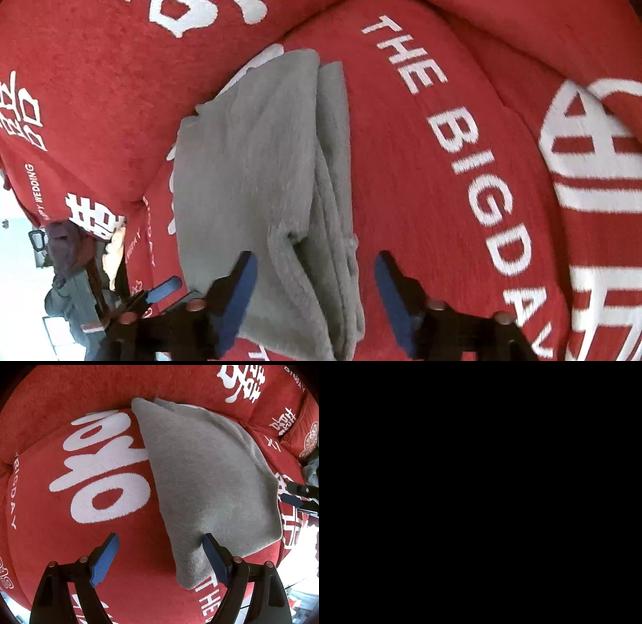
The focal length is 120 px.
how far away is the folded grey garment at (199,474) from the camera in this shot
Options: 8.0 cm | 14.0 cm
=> 14.0 cm
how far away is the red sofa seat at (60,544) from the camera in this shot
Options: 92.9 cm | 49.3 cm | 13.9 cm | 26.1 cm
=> 13.9 cm
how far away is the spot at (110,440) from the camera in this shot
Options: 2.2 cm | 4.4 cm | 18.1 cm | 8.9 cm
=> 18.1 cm
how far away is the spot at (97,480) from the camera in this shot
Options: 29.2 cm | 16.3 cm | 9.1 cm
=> 16.3 cm
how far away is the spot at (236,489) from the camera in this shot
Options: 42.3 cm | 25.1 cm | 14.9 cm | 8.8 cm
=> 14.9 cm
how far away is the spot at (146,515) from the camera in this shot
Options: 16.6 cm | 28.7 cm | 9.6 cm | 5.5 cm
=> 16.6 cm
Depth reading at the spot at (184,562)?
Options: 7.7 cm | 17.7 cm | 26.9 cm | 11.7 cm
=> 11.7 cm
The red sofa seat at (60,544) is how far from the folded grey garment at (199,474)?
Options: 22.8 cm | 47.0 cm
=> 22.8 cm
